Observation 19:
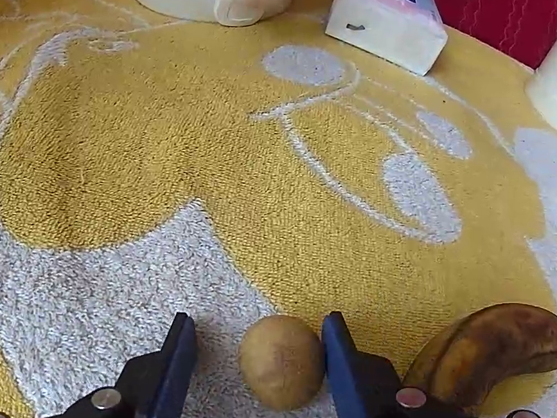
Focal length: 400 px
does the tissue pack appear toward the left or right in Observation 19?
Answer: Right
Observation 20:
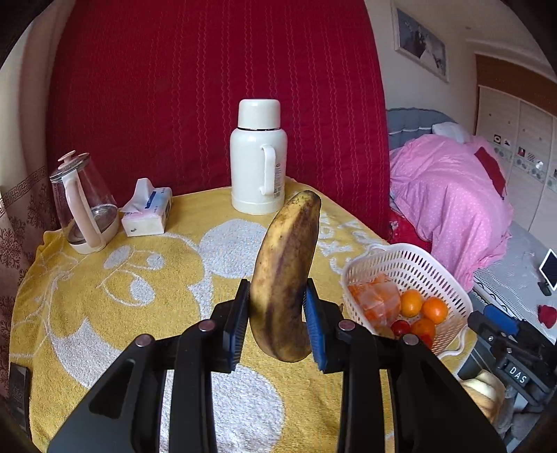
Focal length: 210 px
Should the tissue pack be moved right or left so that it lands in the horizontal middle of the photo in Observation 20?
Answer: Right
